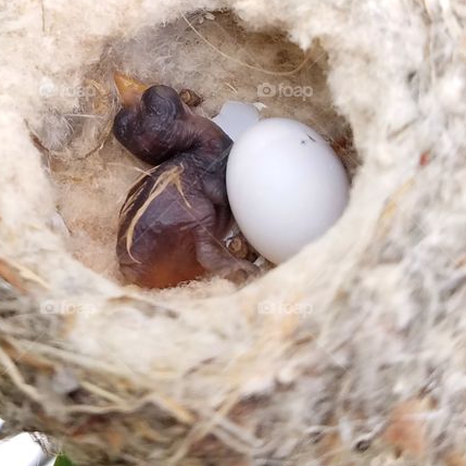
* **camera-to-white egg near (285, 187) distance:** 155 mm
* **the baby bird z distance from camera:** 167 mm
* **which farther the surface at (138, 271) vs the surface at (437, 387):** the surface at (138, 271)
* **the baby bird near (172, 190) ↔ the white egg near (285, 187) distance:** 16 mm
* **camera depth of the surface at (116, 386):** 130 mm
